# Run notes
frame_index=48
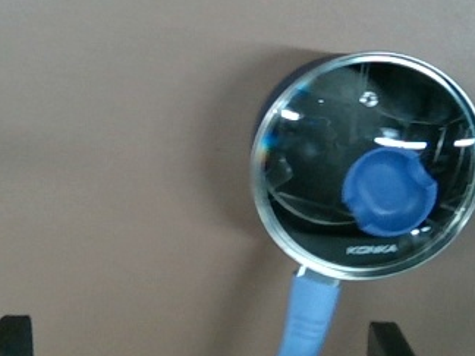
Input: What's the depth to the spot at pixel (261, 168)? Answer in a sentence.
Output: The spot at pixel (261, 168) sits about 41.0 centimeters away.
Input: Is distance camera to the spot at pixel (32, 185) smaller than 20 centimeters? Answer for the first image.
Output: no
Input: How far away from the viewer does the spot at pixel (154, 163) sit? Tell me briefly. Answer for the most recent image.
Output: Roughly 48.9 centimeters from the viewpoint.
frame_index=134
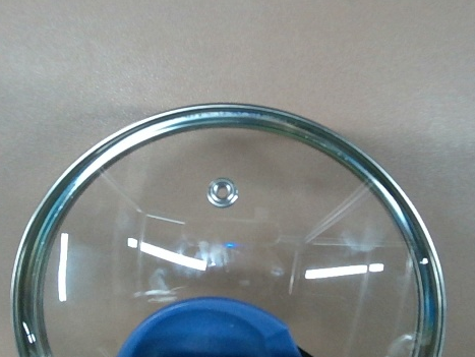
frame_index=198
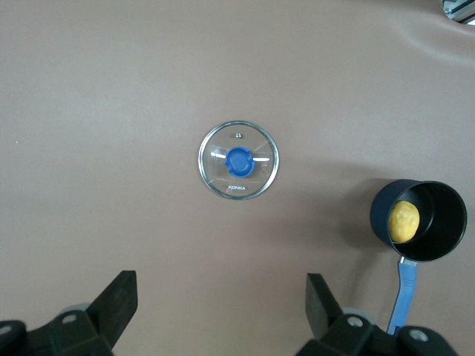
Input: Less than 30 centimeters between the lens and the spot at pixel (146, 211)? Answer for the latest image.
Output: no
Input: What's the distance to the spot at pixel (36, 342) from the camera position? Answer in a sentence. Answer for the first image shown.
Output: I'd say 53.1 centimeters.
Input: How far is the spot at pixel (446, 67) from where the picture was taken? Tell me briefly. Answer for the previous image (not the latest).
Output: 21.9 centimeters or so.
